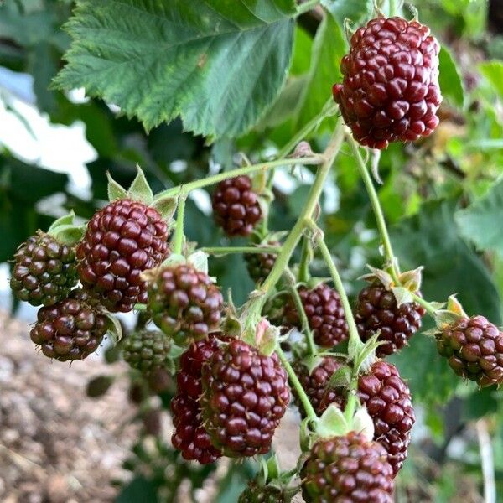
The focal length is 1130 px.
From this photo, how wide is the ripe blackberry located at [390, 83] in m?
0.019
